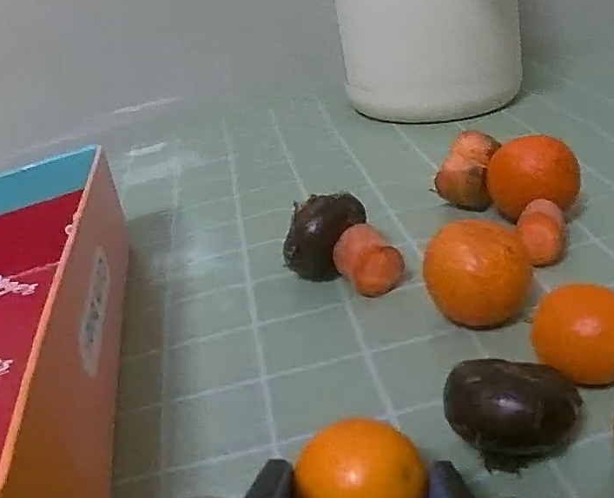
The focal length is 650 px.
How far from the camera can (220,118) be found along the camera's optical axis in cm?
52.6

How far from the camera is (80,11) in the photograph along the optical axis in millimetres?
496

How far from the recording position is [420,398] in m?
0.197

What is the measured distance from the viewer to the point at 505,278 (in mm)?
206

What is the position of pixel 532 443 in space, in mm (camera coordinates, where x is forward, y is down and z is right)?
(151, 49, 57)

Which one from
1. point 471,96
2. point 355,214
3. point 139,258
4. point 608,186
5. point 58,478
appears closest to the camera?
point 58,478

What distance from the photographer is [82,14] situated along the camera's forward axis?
49.7 centimetres

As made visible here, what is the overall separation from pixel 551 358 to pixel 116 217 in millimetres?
212

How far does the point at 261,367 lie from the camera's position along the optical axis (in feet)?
0.746

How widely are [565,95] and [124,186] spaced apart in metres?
0.318

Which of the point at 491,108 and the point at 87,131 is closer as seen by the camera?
the point at 491,108

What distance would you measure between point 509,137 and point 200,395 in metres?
0.256

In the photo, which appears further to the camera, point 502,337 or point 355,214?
point 355,214

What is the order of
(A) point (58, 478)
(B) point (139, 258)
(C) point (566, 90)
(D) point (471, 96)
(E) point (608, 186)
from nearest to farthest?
1. (A) point (58, 478)
2. (E) point (608, 186)
3. (B) point (139, 258)
4. (D) point (471, 96)
5. (C) point (566, 90)

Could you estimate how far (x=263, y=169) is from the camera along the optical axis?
40.0 centimetres

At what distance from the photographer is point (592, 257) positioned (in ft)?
0.813

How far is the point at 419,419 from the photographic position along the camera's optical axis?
0.188 m

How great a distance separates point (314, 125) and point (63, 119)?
23.1cm

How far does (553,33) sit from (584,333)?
1.513 feet

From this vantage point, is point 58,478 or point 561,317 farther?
point 561,317

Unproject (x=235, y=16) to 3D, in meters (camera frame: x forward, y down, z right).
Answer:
(0.517, -0.194, -0.062)

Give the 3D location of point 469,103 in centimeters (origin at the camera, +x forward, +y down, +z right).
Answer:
(41.2, -9.8, 10.5)

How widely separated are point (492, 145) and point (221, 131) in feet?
0.842
